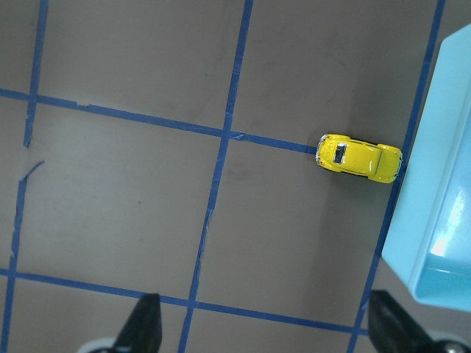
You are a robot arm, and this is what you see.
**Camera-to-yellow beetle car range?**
419 millimetres

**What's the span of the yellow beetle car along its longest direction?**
107 millimetres

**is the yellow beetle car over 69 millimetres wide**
nope

